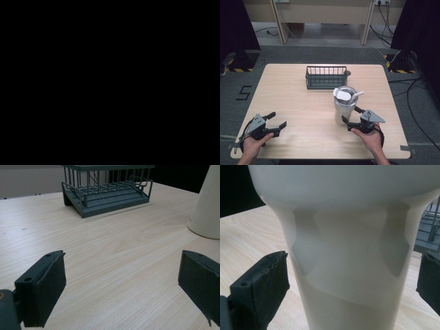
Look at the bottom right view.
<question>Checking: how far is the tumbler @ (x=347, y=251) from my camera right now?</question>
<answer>Depth: 8 centimeters.</answer>
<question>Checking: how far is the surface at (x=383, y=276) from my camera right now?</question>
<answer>Depth: 9 centimeters.</answer>
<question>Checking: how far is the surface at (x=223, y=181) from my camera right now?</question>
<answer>Depth: 66 centimeters.</answer>
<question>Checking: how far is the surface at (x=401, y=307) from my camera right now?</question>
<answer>Depth: 19 centimeters.</answer>
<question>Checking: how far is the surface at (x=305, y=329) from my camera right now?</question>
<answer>Depth: 18 centimeters.</answer>
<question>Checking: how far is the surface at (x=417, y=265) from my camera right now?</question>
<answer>Depth: 26 centimeters.</answer>
